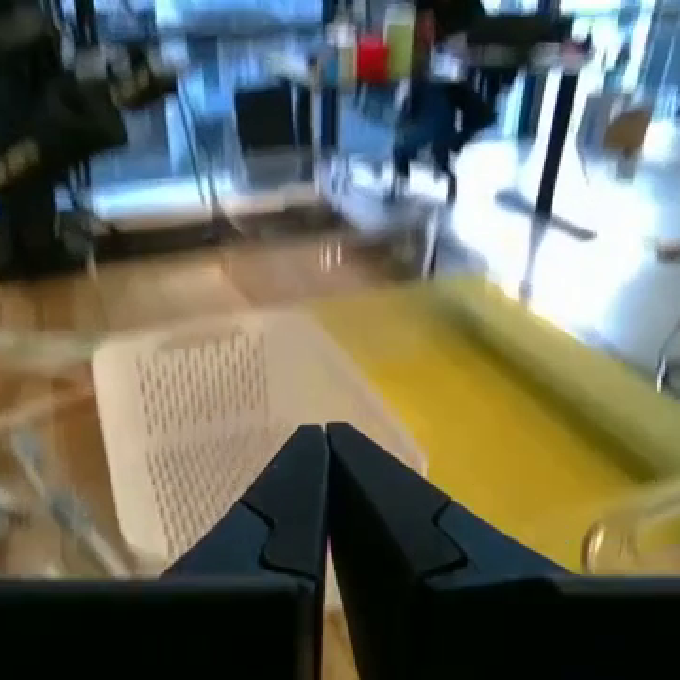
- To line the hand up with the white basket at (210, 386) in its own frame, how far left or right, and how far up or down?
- 5.9 centimeters left; 12.9 centimeters down
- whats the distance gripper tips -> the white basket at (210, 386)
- 33.4 centimeters
